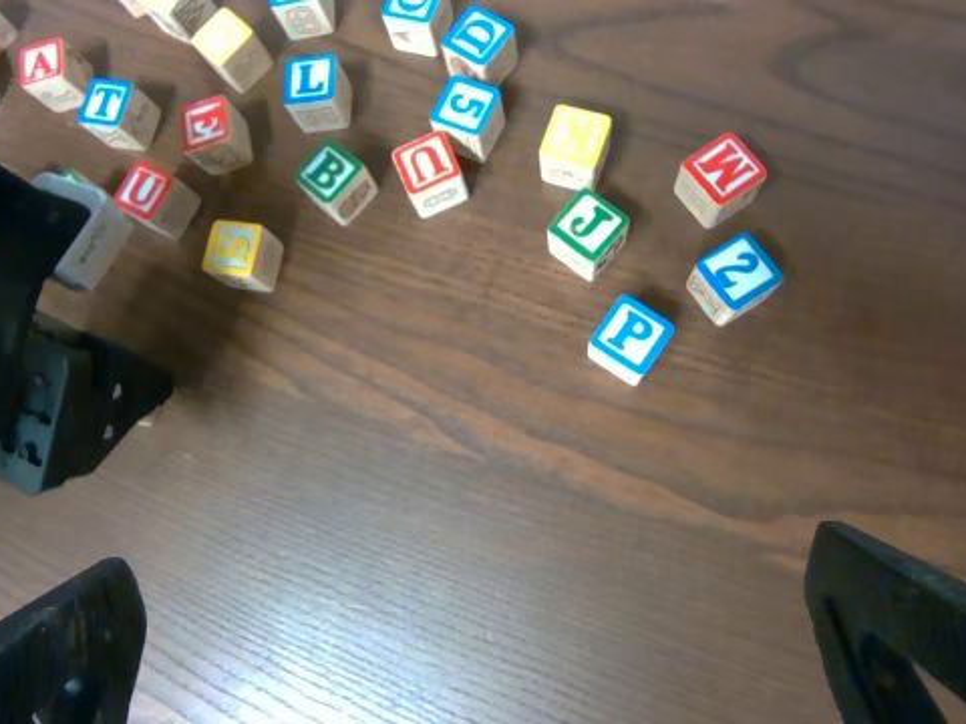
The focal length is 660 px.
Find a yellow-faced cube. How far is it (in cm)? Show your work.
Position in the image: (574, 147)
Edges: (564, 185), (585, 111)
Size in pixels = sqrt((585 - 564)**2 + (185 - 111)**2) = 77 px
True size ~ 3.8 cm
Depth = focal length * true size / size in pixels = 660 * 3.8 / 77 = 32.6 cm
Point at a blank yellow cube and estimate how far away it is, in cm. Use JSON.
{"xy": [226, 41], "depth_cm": 38.4}
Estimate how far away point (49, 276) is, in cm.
27.3
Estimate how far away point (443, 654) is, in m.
0.322
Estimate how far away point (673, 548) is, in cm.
31.4
